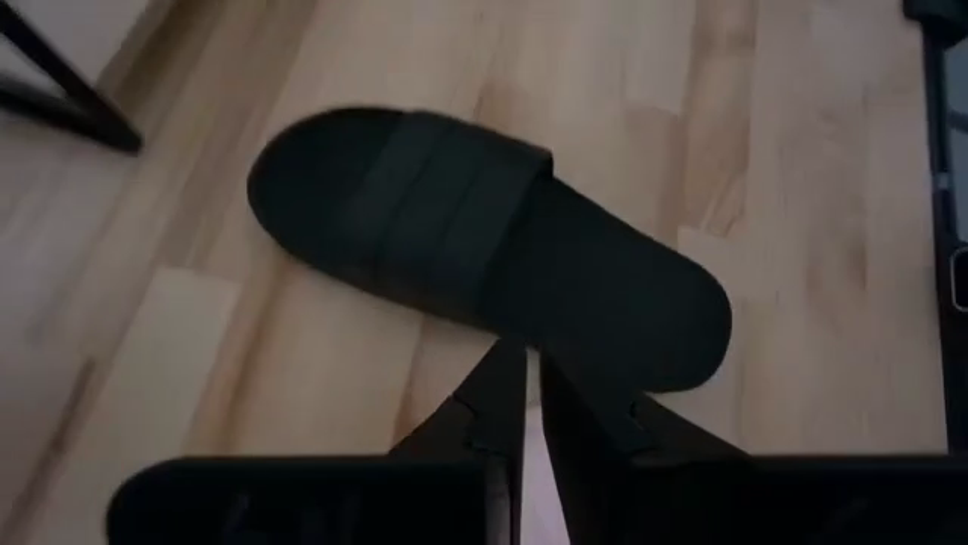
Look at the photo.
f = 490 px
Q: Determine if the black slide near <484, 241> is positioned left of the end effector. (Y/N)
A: Y
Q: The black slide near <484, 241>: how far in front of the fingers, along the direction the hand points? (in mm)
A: 108
